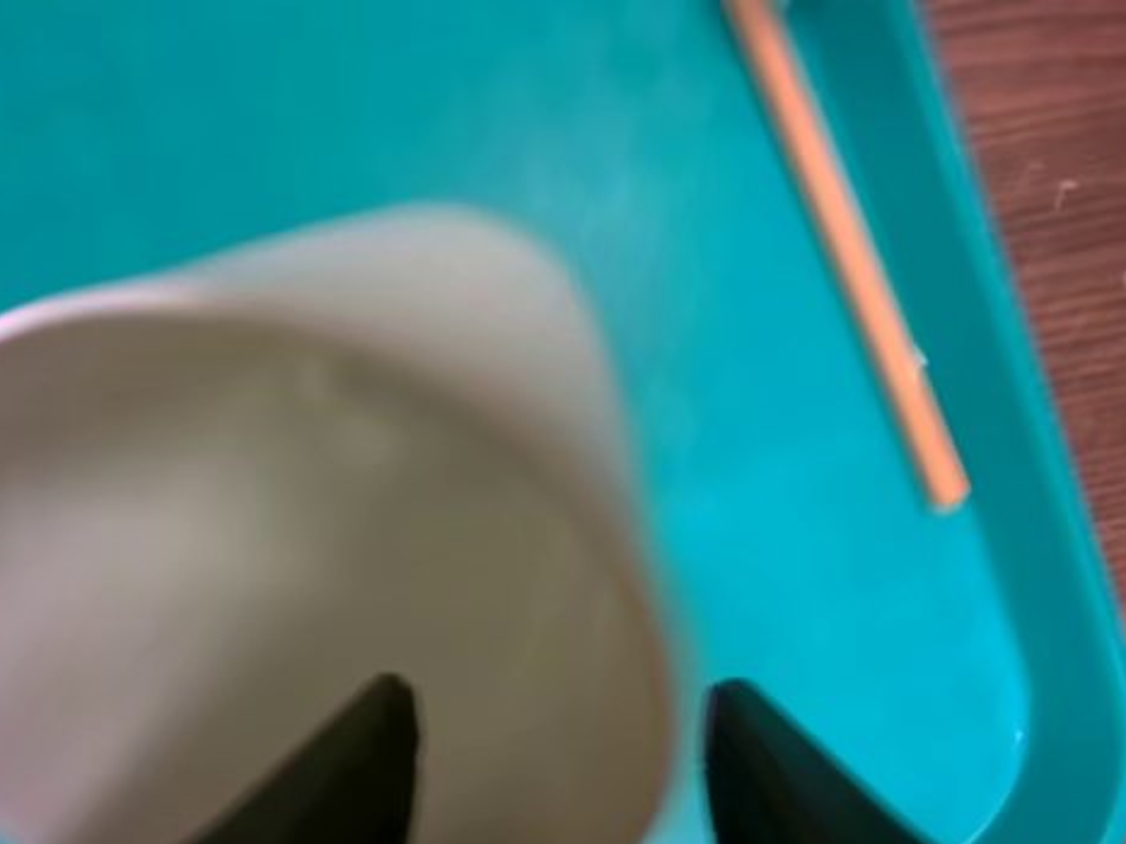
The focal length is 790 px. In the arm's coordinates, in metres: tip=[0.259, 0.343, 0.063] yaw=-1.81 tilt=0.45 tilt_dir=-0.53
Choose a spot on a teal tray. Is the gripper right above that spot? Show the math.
Teal tray: at (47, 146)
Going straight down, the gripper lands at: (517, 606)
Error right in the picture ≈ -0.089 m
Error up in the picture ≈ 0.088 m
Picture right, in the arm's axes = (cos(yaw), sin(yaw)) = (cos(-1.81), sin(-1.81)) = (-0.237, -0.972)
Picture up, in the arm's axes = (-sin(yaw), cos(yaw)) = (0.972, -0.237)
Move = error right * picture right + error up * picture up = -0.089 * (-0.237, -0.972) + 0.088 * (0.972, -0.237) = (0.107, 0.066) m
Target = tip + move = (0.259, 0.343) + (0.107, 0.066) = (0.366, 0.409) m
Distance to move = sqrt(0.107^2 + 0.066^2) = 0.126 m
Lined up (within 0.02 m)? 0.126 >= 0.02, so no
